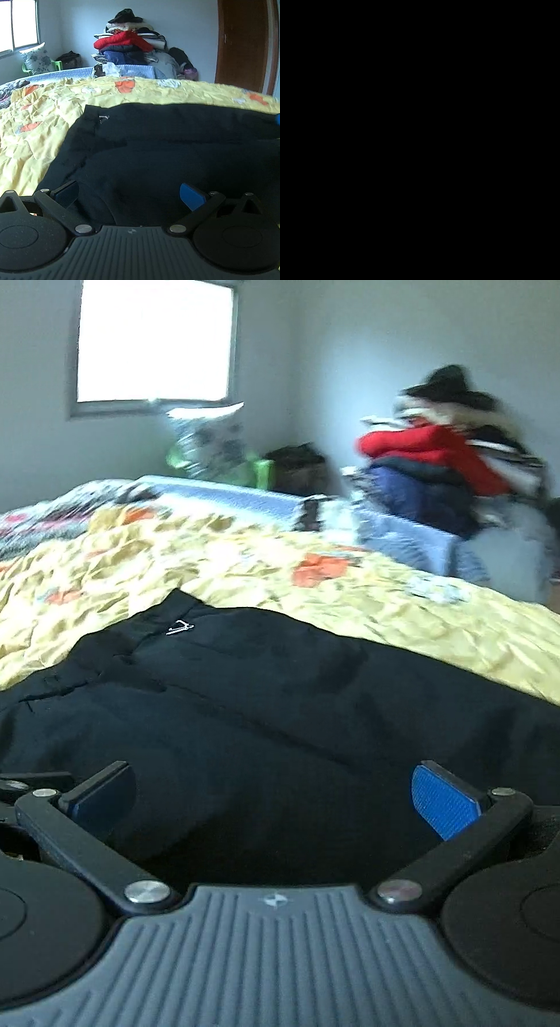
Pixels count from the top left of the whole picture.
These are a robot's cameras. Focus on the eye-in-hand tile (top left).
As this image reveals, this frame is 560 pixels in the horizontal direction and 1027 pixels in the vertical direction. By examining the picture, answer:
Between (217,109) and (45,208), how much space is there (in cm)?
44.3

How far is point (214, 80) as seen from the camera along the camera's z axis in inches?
87.33

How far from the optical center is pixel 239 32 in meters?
1.64

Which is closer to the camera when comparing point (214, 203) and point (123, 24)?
point (214, 203)

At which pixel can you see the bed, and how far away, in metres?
(25,133), 0.334 metres

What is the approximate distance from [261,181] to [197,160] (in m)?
0.12

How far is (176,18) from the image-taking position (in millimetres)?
1817

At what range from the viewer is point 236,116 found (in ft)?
1.23

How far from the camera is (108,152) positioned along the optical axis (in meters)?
0.27

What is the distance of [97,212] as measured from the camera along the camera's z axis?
176 millimetres

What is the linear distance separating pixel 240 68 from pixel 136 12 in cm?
177.3

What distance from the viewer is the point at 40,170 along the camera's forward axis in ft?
0.77

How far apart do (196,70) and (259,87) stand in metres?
1.16

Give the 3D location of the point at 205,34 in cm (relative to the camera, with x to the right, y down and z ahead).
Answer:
(97.2, -155.4, 184.9)

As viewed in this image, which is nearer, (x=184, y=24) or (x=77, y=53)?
(x=184, y=24)

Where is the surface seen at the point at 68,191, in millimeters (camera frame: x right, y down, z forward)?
(-55, 40, 110)

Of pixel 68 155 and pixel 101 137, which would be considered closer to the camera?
pixel 68 155

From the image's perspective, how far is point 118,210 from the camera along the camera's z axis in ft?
0.59
